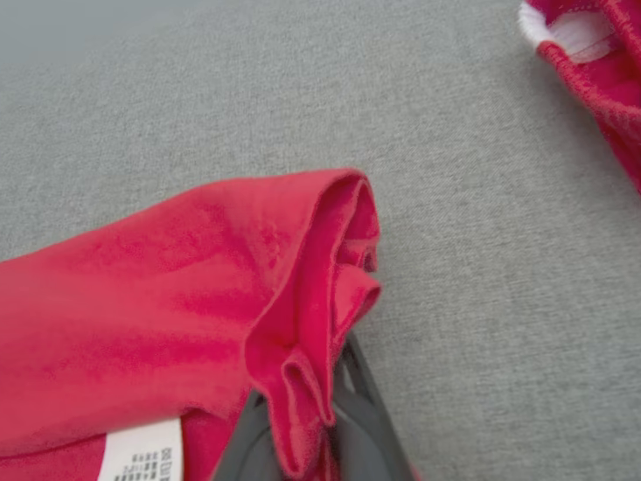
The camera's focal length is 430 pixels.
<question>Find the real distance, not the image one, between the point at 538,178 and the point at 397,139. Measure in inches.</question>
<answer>Just about 2.1 inches.</answer>
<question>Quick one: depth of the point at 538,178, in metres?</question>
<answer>It's 0.154 metres away.</answer>
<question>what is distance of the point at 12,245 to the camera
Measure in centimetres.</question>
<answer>Around 19.1 centimetres.</answer>
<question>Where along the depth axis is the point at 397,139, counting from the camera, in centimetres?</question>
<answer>Depth: 17.8 centimetres.</answer>
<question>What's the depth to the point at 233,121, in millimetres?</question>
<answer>Roughly 207 millimetres.</answer>
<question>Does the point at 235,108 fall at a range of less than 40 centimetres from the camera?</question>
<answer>yes</answer>
